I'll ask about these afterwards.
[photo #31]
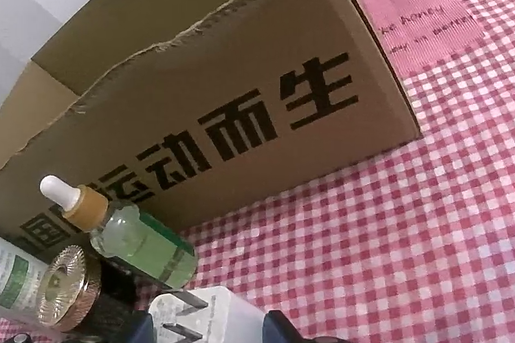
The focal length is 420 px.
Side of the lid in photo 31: left.
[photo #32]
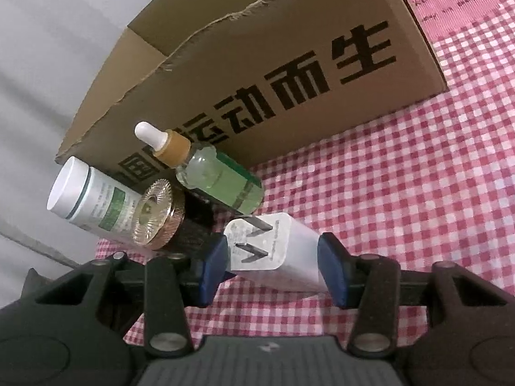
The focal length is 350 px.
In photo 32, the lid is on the left.
